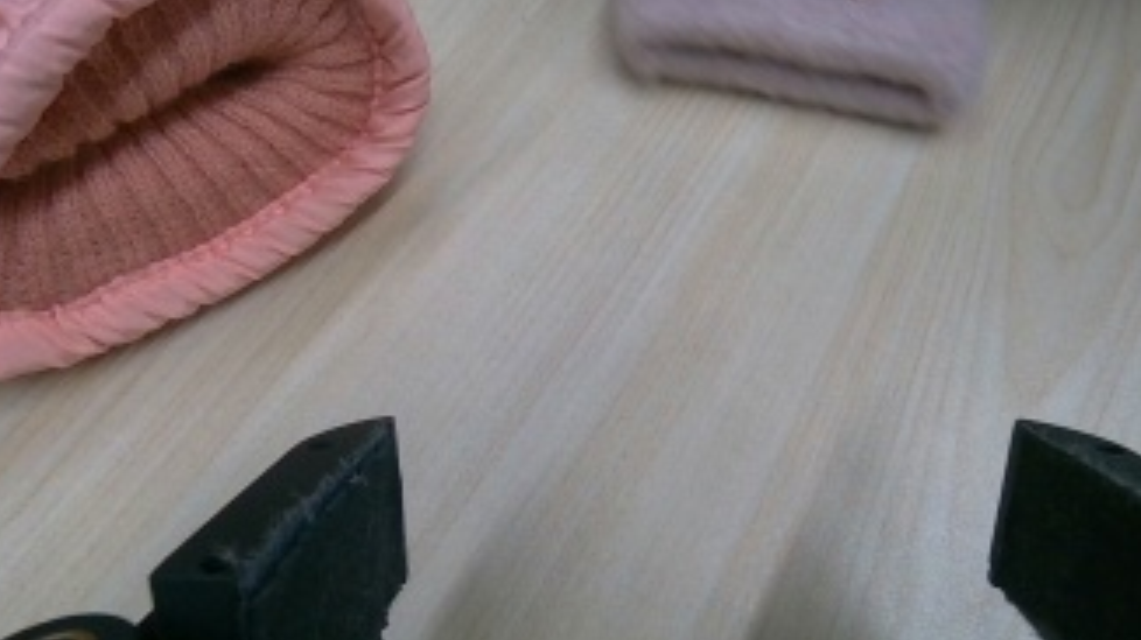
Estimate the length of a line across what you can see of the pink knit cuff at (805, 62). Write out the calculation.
Real span: about 8.1 cm
Edges: (621, 62), (981, 62)
Span in pixels = 981 - 621 = 360 px
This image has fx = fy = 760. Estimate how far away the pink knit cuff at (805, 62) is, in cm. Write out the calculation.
Distance = focal length * real span / span in pixels = 760 * 8.1 / 360 = 17.1 cm
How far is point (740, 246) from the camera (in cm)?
15.2
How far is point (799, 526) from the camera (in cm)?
12.8
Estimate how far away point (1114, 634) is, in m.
0.08
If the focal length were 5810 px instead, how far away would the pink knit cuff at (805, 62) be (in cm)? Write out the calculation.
Distance = focal length * real span / span in pixels = 5810 * 8.1 / 360 = 130.7 cm
